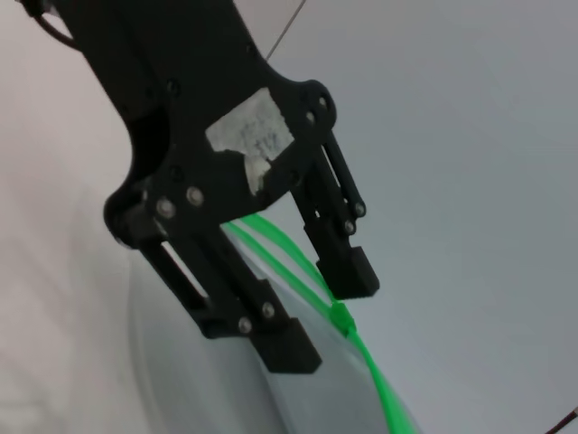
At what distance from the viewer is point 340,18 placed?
53.7cm

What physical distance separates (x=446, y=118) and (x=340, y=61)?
0.424 feet

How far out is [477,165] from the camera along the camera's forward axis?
44.3 centimetres

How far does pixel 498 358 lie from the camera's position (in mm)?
423

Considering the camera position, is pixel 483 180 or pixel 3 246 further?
pixel 483 180

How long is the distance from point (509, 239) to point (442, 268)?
59 millimetres

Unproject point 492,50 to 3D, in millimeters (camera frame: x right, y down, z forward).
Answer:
(159, -135, 443)

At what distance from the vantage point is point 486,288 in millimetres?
432

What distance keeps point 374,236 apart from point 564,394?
0.193 metres

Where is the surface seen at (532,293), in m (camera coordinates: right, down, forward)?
(0.176, 0.056, 0.410)

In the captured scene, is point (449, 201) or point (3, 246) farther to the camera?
point (449, 201)

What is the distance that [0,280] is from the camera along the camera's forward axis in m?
0.303

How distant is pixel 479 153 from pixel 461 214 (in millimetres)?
51

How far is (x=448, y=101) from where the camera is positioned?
46.2 cm

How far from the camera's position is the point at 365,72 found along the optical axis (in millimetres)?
515

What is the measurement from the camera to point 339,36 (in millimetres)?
537

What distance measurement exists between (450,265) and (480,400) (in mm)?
106

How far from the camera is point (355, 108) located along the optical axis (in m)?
0.520

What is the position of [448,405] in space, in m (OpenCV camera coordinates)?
(0.124, 0.151, 0.445)

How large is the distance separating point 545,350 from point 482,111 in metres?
0.189
